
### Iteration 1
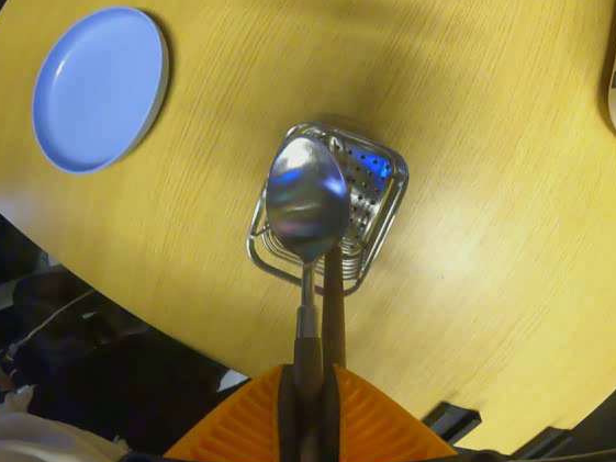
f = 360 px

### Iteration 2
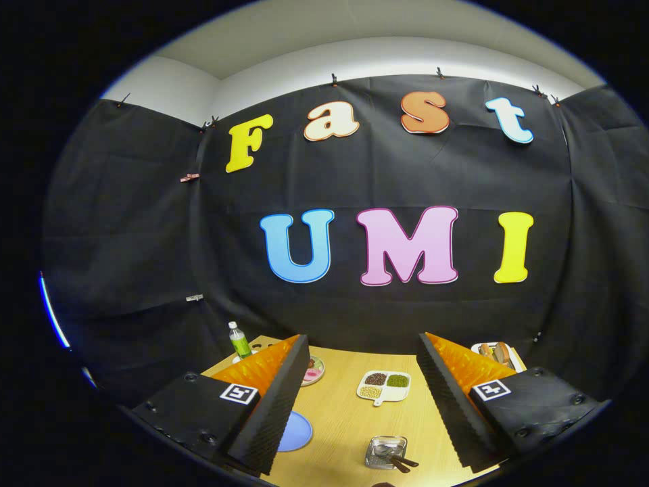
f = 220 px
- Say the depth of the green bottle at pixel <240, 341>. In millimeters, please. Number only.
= 744
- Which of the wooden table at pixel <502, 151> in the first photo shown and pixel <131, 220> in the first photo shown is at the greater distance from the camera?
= pixel <131, 220> in the first photo shown
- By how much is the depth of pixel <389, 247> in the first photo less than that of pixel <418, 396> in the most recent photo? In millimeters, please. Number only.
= 165
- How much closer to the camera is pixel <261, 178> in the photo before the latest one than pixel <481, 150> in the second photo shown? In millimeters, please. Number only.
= 296
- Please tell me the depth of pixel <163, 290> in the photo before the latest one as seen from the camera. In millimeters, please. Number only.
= 353
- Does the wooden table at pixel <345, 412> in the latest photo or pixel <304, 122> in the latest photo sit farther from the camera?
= pixel <304, 122> in the latest photo
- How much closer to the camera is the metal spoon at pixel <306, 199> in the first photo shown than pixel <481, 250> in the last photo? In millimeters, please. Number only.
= 485
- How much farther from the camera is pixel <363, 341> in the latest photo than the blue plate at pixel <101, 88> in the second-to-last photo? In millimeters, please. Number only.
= 512
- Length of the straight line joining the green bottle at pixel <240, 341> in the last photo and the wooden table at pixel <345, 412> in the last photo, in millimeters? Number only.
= 494
